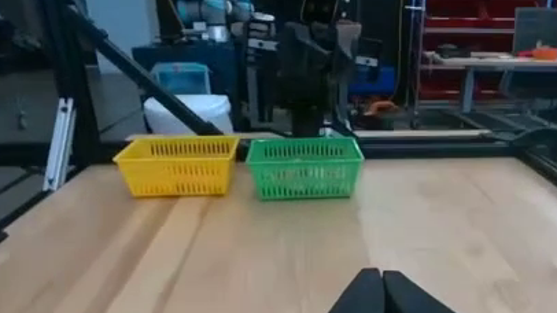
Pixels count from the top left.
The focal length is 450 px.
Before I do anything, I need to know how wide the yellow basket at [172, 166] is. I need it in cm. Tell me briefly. Edge to edge, the yellow basket at [172, 166] spans 14.2 centimeters.
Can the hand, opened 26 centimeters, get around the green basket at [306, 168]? yep
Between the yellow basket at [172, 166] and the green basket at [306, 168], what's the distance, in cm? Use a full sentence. A straight line from the yellow basket at [172, 166] to the green basket at [306, 168] would be 17.2 centimeters long.
